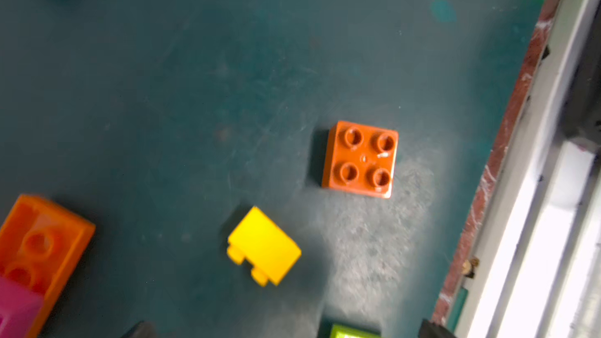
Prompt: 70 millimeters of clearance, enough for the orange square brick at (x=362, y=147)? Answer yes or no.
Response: Yes

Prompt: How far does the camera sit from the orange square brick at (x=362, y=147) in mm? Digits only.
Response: 135

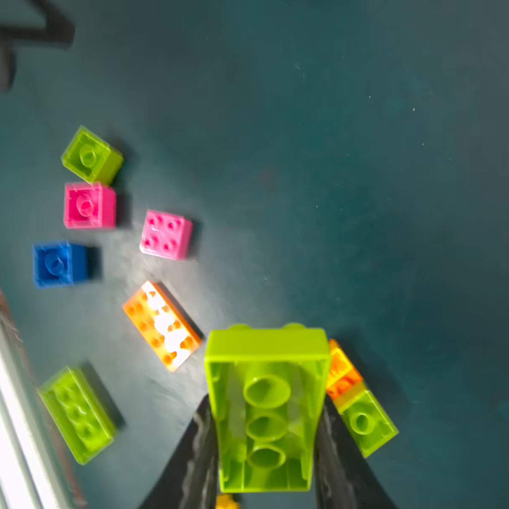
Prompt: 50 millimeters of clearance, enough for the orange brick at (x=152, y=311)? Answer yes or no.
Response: Yes

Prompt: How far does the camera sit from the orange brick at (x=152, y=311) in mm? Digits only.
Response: 239

